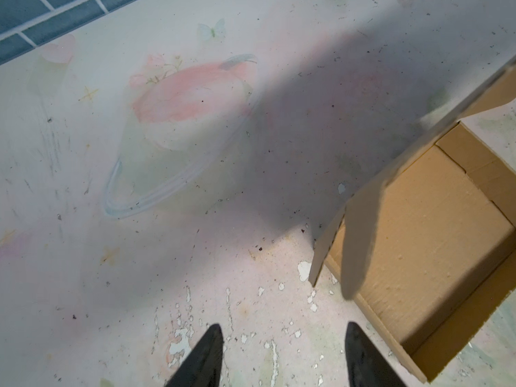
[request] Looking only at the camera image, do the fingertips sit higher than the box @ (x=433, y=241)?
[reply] No
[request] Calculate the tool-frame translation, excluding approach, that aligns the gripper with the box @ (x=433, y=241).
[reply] Right by 17.6 centimetres; down by 7.0 centimetres
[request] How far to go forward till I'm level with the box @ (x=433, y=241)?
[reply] 15.2 centimetres
